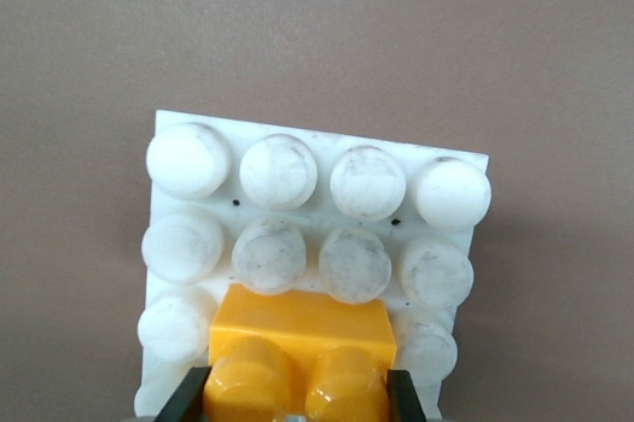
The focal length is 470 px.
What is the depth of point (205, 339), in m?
0.176
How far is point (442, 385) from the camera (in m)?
0.212
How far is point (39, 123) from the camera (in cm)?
17.7
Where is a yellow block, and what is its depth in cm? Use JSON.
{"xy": [294, 352], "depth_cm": 14.9}
